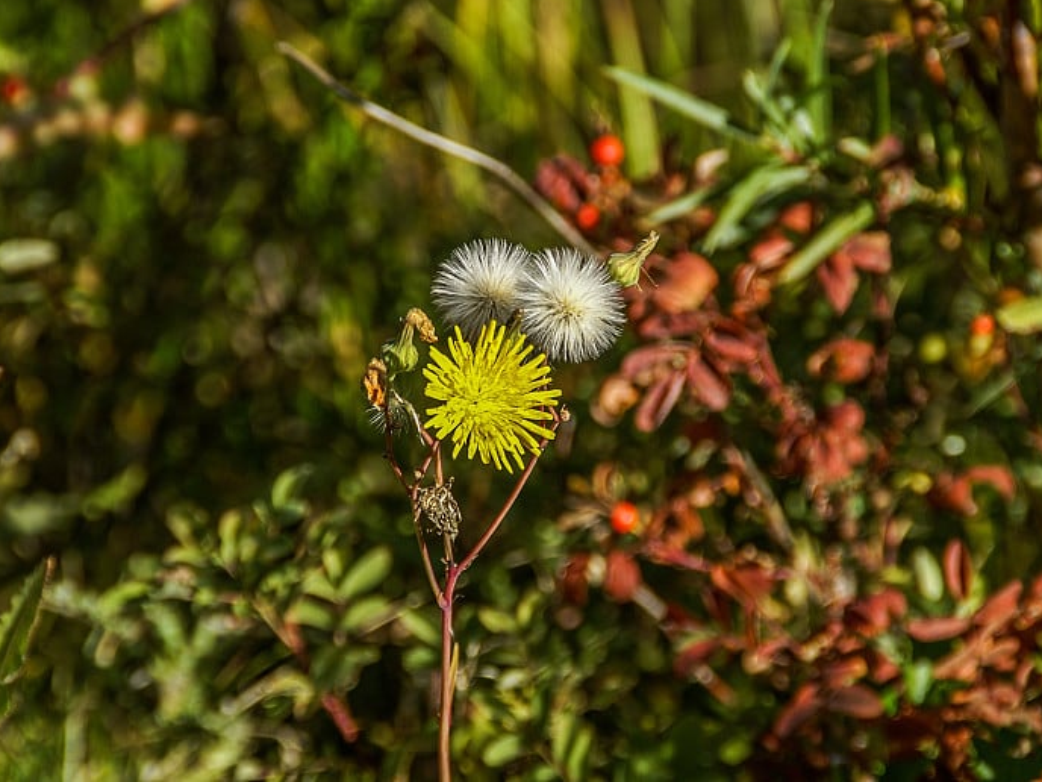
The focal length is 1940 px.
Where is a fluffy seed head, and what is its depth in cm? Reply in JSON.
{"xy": [570, 305], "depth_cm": 43.9}
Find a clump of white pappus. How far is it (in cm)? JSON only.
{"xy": [532, 296], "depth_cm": 43.9}
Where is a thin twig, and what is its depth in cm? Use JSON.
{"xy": [444, 147], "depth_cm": 57.0}
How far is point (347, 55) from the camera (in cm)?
74.3
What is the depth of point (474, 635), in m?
0.559
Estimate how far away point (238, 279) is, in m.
0.741
